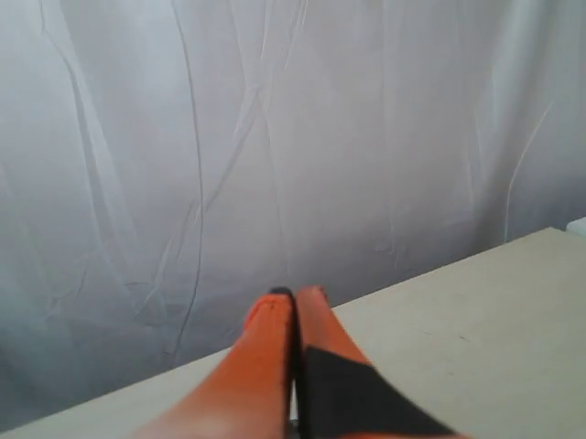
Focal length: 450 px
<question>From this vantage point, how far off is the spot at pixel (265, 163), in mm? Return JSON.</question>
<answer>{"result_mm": 770}</answer>
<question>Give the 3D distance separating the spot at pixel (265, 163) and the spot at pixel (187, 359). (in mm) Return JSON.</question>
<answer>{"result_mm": 395}</answer>
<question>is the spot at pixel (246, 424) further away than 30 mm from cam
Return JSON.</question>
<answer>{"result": true}</answer>
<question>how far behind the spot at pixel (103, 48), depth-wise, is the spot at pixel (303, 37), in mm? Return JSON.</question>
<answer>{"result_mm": 96}</answer>
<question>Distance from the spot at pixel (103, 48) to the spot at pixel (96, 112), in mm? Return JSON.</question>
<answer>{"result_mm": 90}</answer>
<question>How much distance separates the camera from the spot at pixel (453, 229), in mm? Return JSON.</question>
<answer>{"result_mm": 985}</answer>
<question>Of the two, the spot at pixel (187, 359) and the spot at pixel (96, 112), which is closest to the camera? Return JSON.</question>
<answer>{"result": "spot at pixel (96, 112)"}</answer>
